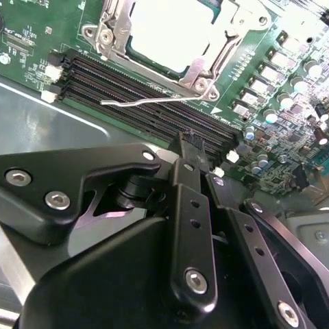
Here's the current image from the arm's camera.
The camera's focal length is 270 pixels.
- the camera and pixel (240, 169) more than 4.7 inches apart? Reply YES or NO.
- YES.
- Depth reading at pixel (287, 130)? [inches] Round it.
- 8 inches.
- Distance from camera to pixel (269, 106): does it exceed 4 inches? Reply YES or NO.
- YES.
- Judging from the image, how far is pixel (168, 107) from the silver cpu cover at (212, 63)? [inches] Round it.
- 2 inches.
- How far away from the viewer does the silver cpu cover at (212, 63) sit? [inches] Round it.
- 7 inches.
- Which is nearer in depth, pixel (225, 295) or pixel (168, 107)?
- Pixel (225, 295).
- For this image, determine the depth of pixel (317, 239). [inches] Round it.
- 7 inches.
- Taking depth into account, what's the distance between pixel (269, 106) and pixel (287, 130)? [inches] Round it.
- 1 inch.
